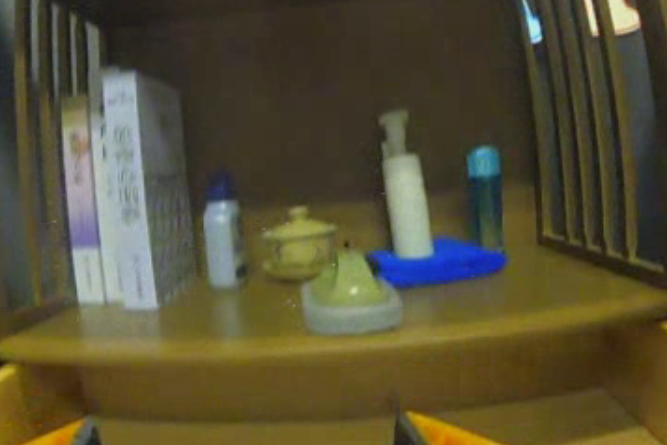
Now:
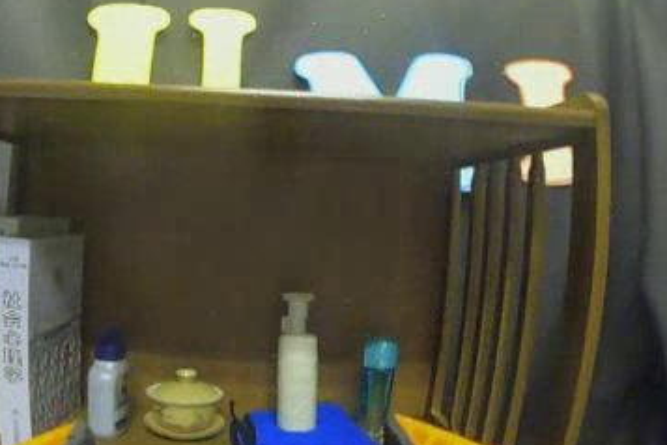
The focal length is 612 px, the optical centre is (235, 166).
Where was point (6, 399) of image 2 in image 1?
[126, 246]
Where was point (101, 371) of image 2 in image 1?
[215, 213]
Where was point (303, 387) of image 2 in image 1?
[415, 210]
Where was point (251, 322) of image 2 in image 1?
[355, 163]
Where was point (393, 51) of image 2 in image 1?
out of view
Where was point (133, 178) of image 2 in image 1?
[218, 44]
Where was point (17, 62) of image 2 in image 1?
out of view
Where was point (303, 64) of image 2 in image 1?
out of view
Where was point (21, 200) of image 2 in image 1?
hidden
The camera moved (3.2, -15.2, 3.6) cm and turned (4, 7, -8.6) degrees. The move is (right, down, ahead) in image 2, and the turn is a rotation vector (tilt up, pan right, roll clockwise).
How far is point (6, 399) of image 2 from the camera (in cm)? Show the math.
Match in image 1: (126, 246)
Lens distortion: too large to triangulate
Estimated depth ≈ 50.6 cm
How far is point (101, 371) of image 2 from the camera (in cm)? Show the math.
Match in image 1: (215, 213)
Lens distortion: too large to triangulate
Estimated depth ≈ 58.2 cm
